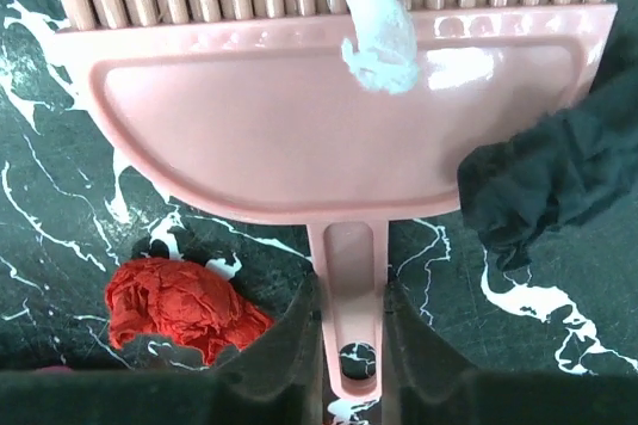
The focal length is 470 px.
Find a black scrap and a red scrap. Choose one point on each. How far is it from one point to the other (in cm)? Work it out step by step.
Black scrap: pixel (587, 165), depth ~ 10.5 cm
Red scrap: pixel (175, 308), depth ~ 13.5 cm
Gap across the image ~ 11.1 cm
Depth gap = 13.5 - 10.5 = 3.0 cm
Distance = sqrt(gap across the image**2 + depth gap**2) = sqrt(11.1**2 + 3.0**2) = 11.5 cm
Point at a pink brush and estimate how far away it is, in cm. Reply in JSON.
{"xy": [336, 117], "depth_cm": 11.1}
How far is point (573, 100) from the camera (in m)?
0.11
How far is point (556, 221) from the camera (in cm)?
10.9
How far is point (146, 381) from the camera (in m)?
0.03
